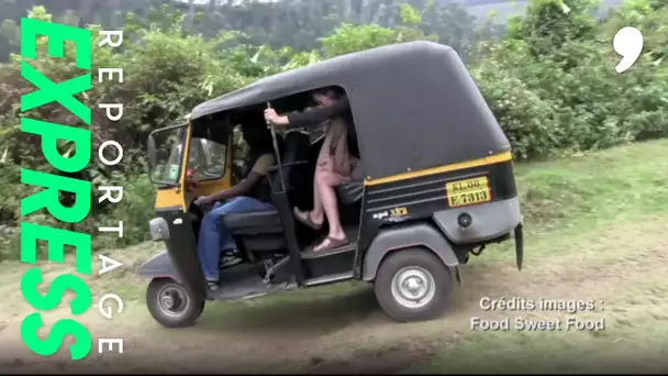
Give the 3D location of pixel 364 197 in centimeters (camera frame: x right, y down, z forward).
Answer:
(23, 7, 559)

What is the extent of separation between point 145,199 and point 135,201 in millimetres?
137

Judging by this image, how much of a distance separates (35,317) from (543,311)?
15.9 ft

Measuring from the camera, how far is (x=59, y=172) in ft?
37.0

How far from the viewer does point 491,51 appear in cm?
1294

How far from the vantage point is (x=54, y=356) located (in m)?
5.95

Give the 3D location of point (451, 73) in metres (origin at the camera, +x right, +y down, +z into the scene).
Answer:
(0.90, -0.88, 5.63)

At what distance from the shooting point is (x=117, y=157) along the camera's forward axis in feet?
36.6

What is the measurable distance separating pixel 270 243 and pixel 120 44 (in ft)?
21.0

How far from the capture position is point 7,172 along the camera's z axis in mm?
11000

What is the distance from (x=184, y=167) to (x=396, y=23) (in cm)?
784

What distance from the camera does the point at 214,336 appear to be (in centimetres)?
611

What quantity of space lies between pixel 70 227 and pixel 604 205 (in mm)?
7171

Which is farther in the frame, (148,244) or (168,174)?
(148,244)

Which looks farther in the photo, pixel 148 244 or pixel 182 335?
pixel 148 244

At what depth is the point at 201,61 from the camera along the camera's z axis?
11766 millimetres

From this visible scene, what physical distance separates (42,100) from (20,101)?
1796 millimetres

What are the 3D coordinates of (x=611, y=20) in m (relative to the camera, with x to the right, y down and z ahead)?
(5.24, -3.17, 13.87)

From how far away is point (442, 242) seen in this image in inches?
217

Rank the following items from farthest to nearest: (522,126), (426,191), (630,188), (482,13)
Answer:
(482,13)
(522,126)
(630,188)
(426,191)

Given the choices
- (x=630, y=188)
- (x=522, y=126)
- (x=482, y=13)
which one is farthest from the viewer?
(x=482, y=13)

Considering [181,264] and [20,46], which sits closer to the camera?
[181,264]

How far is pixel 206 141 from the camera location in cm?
670
